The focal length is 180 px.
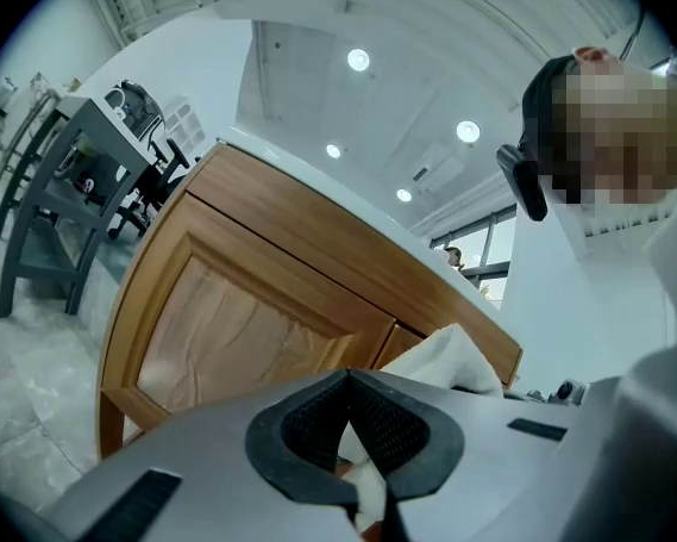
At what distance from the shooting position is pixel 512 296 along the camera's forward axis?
2324 mm

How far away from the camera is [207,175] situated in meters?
0.17

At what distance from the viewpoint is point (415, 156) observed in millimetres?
4338

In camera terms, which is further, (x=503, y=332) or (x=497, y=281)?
(x=497, y=281)

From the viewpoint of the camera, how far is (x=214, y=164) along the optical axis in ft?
0.56

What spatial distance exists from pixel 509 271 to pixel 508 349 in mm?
3741

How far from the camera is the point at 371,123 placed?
3.95 meters

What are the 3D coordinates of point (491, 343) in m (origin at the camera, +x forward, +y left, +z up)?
(0.209, -0.234, -0.109)

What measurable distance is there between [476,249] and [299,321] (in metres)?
5.47

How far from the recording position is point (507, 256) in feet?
10.00

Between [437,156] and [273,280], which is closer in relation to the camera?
[273,280]

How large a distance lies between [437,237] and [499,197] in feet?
9.18

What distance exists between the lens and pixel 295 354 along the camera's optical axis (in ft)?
0.55

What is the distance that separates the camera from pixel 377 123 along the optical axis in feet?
12.75

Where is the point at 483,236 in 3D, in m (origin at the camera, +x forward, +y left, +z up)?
(4.072, -3.954, 0.997)

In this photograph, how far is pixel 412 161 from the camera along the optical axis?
178.01 inches

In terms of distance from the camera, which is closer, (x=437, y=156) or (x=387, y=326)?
(x=387, y=326)

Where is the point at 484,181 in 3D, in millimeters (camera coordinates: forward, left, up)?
(3699, -3835, 2432)

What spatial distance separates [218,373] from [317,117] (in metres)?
6.19

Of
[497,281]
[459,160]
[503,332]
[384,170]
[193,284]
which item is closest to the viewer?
[193,284]

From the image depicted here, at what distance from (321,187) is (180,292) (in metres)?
0.19

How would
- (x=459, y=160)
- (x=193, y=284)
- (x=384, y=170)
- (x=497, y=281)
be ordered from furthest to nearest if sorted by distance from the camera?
(x=384, y=170), (x=459, y=160), (x=497, y=281), (x=193, y=284)

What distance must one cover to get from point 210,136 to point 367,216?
4.75 meters
